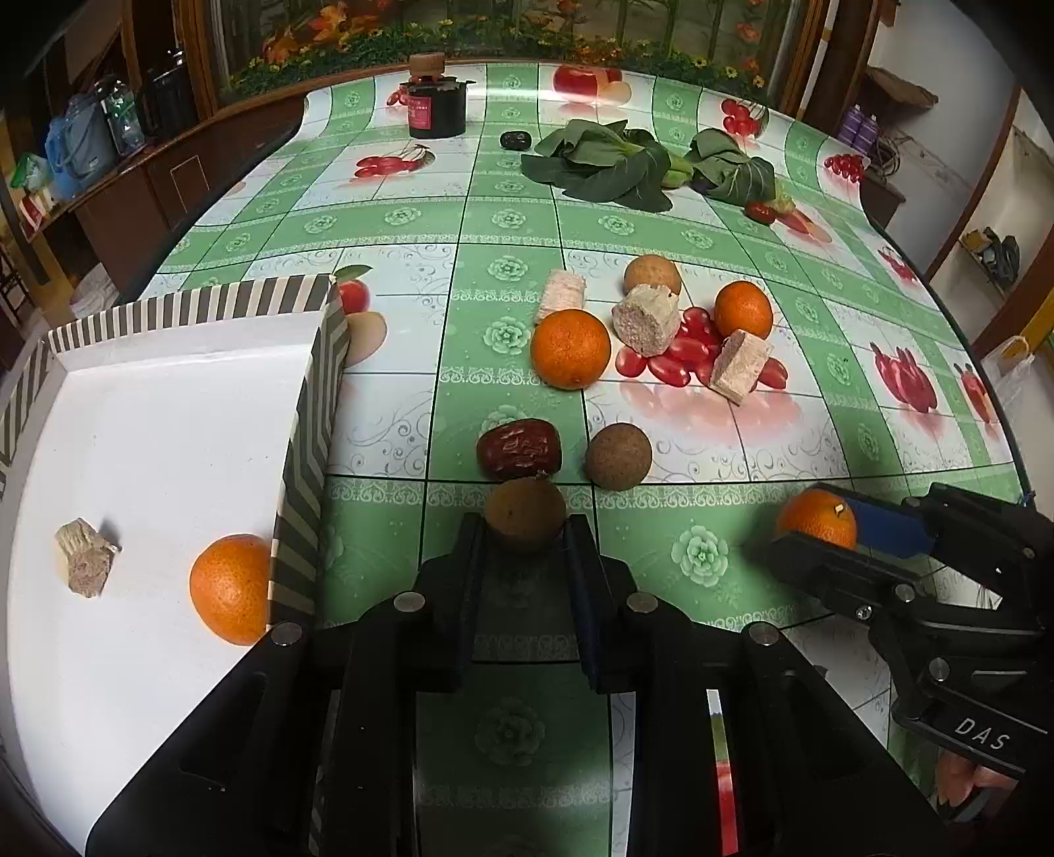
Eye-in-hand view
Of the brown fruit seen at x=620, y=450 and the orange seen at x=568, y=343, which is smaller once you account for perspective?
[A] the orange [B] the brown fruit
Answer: [B]
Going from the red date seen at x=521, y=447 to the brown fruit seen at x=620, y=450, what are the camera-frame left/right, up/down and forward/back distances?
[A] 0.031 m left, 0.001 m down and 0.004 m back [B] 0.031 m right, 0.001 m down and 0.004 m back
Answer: [B]
